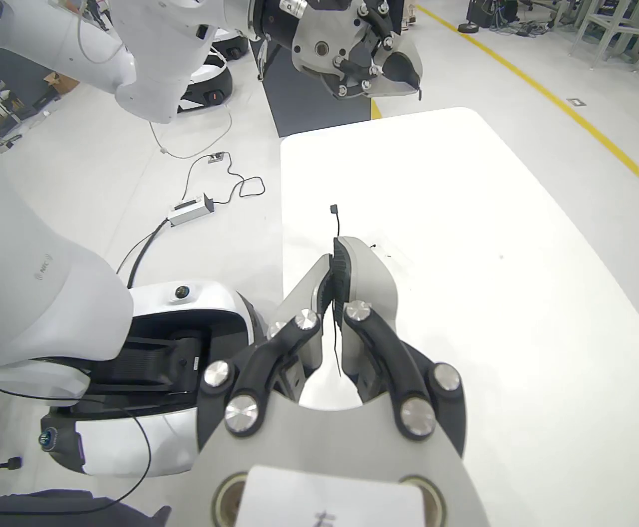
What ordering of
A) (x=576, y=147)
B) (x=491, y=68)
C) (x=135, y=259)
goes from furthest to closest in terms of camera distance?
(x=491, y=68)
(x=576, y=147)
(x=135, y=259)

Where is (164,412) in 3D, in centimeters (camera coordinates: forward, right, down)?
(62.6, -47.1, 45.2)

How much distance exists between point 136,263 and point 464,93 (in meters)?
2.868

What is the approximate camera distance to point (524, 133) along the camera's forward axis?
170.3 centimetres

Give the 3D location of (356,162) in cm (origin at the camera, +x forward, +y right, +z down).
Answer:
(63.4, 7.1, -23.8)

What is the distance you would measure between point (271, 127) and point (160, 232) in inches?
49.87

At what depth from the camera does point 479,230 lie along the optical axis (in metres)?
0.484

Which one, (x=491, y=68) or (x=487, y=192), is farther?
(x=491, y=68)

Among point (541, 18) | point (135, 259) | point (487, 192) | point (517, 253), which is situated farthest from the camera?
point (541, 18)

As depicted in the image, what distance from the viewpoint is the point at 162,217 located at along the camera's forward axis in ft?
5.151

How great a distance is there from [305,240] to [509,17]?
14.796ft

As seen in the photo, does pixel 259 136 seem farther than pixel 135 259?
Yes

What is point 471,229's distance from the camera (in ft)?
1.600

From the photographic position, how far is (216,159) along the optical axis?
186.8cm

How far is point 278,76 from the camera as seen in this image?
1.481 meters

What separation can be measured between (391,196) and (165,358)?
880 mm

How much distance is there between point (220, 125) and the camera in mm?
2176

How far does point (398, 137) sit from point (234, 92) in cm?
268.1

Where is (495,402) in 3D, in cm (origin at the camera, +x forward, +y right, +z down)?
(33.0, 23.2, 21.3)

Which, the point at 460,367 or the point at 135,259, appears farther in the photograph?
the point at 135,259

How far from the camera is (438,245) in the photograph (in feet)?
1.560

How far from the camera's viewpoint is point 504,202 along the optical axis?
0.515m

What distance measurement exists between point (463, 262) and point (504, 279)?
0.072 m
